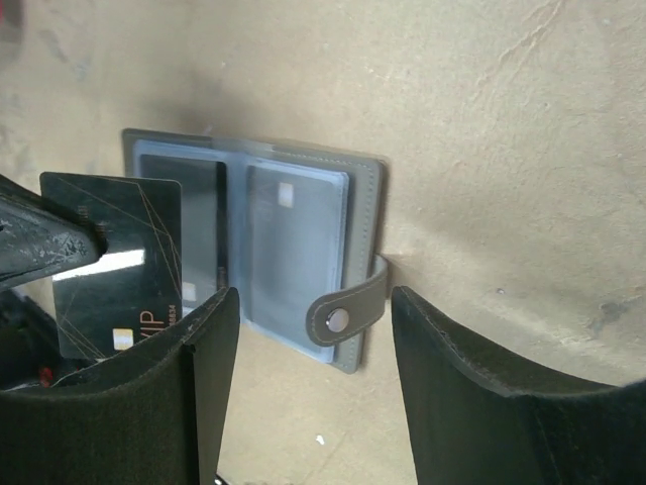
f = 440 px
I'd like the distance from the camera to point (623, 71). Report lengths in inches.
about 5.2in
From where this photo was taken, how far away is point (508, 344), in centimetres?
about 17.1cm
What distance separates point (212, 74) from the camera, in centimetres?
about 23.2cm
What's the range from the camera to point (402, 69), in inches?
about 6.8in
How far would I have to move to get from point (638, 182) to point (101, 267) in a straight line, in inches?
about 7.9in
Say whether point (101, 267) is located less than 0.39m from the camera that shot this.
yes
